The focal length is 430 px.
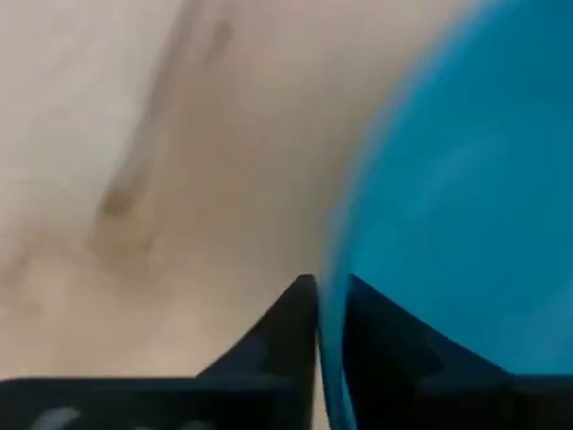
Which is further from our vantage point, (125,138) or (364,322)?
(125,138)

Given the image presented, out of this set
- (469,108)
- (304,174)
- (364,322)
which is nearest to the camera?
(364,322)

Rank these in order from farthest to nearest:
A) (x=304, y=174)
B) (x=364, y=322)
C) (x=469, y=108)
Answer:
(x=304, y=174)
(x=469, y=108)
(x=364, y=322)

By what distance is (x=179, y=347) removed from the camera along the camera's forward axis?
144mm

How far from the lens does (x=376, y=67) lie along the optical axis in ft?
0.447

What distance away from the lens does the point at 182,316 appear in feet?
0.466

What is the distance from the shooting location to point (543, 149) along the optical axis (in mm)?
127

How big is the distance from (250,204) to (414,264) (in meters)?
0.054

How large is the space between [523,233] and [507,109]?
40mm

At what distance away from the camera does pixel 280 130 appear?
0.442 ft

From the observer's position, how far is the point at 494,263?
0.436ft

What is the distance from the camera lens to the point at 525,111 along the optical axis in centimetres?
12.0

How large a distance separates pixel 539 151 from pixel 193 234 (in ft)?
0.357

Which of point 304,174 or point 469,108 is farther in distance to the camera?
point 304,174

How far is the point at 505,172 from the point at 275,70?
0.076 meters

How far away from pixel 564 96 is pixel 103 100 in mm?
131

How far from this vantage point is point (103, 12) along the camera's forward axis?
119 mm

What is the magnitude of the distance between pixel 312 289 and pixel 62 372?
9.8 cm

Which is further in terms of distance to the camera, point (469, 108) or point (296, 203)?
point (296, 203)

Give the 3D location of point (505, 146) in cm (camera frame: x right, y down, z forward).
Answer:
(6.4, -2.0, 12.4)

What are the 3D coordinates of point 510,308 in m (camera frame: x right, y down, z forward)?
(0.072, 0.030, 0.136)

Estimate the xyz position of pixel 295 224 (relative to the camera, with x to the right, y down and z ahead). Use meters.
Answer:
(0.003, 0.003, 0.142)

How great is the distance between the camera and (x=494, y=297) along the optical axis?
0.441 ft
